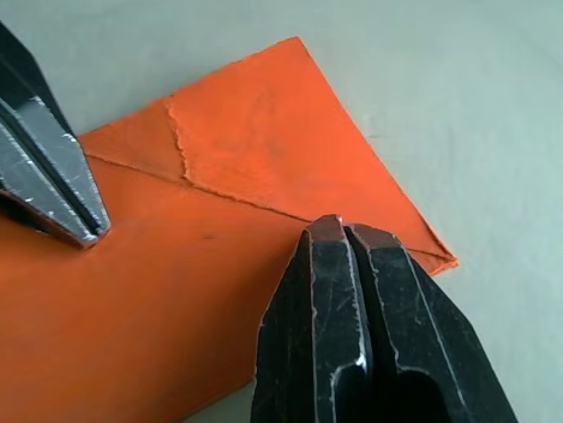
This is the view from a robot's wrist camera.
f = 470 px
farther item, the surface at (317,252) vs the surface at (439,52)	The surface at (439,52)
camera depth of the surface at (195,164)	11.5 cm
the surface at (553,249) camera depth	10.7 cm
farther target (the surface at (7,118), the surface at (329,333))	The surface at (7,118)
the surface at (99,254) depth from viewpoint	10.4 cm
